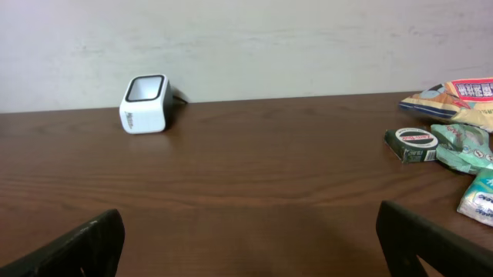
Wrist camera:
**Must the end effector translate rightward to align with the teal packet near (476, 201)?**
yes

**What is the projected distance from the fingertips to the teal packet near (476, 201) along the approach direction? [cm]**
15.3 cm

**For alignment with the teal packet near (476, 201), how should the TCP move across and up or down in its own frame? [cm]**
right 25.8 cm, then down 10.9 cm

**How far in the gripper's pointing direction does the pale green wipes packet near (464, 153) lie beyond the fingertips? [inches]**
9.0 in

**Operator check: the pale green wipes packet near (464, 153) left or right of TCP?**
right

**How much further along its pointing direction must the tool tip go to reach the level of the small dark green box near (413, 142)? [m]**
0.267 m

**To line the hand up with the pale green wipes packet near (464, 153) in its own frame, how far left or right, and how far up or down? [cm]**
right 29.9 cm, then down 8.9 cm

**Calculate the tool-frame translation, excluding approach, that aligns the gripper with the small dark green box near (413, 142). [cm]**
right 25.3 cm, then down 9.2 cm

